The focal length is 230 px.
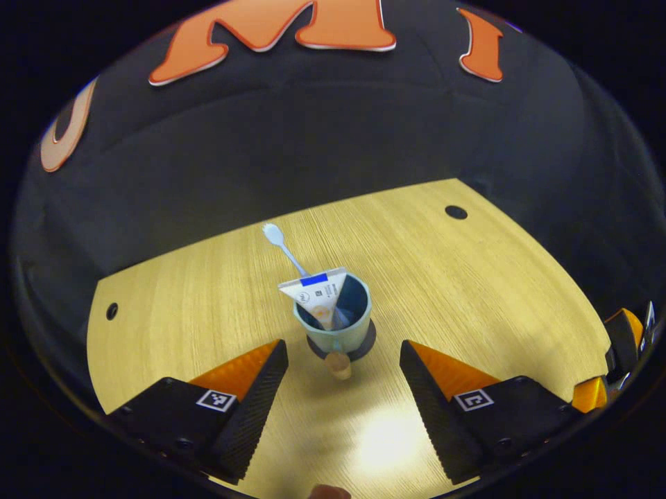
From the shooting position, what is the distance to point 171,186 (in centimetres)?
30.2

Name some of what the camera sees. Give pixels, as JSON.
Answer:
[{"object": "white toothbrush", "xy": [282, 244]}, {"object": "wooden desktop", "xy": [491, 277]}, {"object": "pale blue cup", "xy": [338, 333]}, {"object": "wooden knob", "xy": [338, 364]}, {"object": "dark round coaster", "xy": [368, 344]}]

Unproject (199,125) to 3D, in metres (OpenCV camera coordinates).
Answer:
(-0.201, -0.212, 0.237)

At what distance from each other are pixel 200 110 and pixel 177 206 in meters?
0.213

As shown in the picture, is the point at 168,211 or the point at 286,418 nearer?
the point at 286,418

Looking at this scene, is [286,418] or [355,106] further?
[355,106]

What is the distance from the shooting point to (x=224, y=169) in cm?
32.4

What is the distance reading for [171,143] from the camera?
238 millimetres

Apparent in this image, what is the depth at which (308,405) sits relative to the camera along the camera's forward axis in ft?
0.729

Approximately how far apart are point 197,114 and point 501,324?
59.8 cm

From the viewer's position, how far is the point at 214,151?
288mm

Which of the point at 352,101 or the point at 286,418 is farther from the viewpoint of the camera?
the point at 352,101

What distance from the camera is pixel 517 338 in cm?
23.8

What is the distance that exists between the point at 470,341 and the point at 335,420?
0.753 feet

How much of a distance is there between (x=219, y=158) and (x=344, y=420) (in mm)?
474

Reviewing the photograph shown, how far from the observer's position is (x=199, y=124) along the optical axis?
236mm

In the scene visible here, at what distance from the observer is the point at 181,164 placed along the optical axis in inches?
10.95

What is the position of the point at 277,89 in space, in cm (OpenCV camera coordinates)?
(-8.3, -26.9, 23.7)
